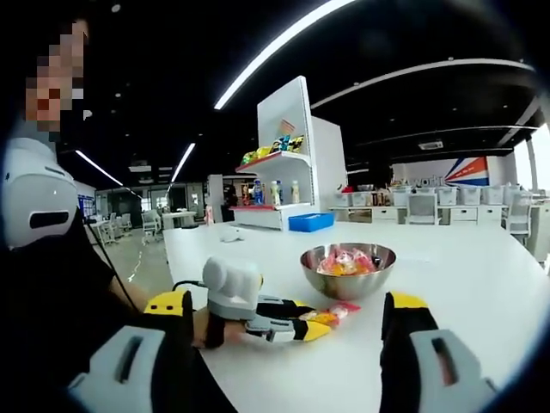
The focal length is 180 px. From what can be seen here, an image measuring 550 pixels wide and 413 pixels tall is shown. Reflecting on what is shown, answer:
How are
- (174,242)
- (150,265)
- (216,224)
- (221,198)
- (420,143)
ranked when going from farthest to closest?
1. (221,198)
2. (420,143)
3. (150,265)
4. (216,224)
5. (174,242)

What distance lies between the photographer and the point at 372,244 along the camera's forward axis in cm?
39.2

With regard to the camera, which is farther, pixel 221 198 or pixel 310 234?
pixel 221 198

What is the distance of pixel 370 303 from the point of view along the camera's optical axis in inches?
11.43

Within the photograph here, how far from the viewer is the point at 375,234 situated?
829 millimetres

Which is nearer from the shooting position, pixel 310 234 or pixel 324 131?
pixel 310 234

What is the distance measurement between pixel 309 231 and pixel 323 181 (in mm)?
2302

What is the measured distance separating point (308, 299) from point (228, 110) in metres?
3.710

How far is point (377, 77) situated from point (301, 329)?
3.186m

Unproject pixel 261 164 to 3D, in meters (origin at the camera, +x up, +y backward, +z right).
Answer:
(0.345, -1.438, -0.174)

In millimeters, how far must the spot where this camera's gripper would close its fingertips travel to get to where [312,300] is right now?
259

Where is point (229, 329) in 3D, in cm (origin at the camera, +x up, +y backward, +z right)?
(-15.7, -18.6, -6.8)

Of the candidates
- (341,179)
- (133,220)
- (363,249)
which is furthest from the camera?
(133,220)

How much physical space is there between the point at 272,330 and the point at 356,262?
21.6cm

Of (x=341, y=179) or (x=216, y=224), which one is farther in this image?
(x=341, y=179)

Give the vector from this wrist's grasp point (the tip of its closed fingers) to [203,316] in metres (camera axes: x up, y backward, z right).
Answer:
(-0.087, -0.062, -0.116)

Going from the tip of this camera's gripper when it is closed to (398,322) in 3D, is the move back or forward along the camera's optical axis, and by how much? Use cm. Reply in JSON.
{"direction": "back", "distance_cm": 7.0}

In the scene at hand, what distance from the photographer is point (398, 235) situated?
0.753 m

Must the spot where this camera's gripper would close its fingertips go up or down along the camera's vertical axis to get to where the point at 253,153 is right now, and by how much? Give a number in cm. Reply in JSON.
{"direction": "up", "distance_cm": 53.9}

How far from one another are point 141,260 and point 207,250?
357.5 cm

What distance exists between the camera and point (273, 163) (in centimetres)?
138.5

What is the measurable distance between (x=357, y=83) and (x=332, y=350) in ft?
9.976

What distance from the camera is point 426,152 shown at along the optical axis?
5137 millimetres

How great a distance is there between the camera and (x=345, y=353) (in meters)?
0.178

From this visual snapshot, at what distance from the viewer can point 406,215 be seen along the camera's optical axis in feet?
6.610

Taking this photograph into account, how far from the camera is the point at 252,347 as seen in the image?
0.209m

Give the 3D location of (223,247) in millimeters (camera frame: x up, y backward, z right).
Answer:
(-199, -851, -294)
